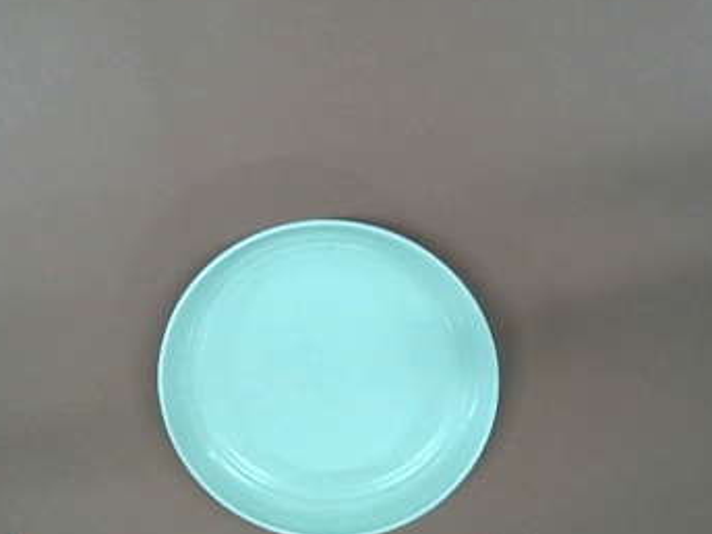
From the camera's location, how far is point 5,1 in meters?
0.44

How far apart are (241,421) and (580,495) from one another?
0.707 ft

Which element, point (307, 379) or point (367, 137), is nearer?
point (367, 137)

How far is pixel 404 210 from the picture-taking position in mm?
465

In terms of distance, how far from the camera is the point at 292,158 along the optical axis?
0.46 metres

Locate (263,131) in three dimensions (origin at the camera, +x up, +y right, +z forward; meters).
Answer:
(0.077, -0.053, 0.454)

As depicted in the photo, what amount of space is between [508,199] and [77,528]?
343 mm

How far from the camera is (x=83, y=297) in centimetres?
47.6

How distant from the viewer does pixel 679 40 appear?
44.4cm

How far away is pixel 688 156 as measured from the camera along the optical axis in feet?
1.50

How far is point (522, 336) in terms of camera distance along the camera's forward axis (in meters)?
0.48

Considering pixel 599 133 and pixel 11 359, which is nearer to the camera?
pixel 599 133

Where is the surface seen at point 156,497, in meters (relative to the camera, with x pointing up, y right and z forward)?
(-0.148, -0.128, 0.506)

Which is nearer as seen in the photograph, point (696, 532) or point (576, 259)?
point (576, 259)

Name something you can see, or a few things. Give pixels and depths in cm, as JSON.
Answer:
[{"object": "green plate", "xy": [328, 377], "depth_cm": 48.5}]

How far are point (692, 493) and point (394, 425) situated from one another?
0.620 ft

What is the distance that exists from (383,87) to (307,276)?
11.6 cm

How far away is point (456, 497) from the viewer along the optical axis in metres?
0.50
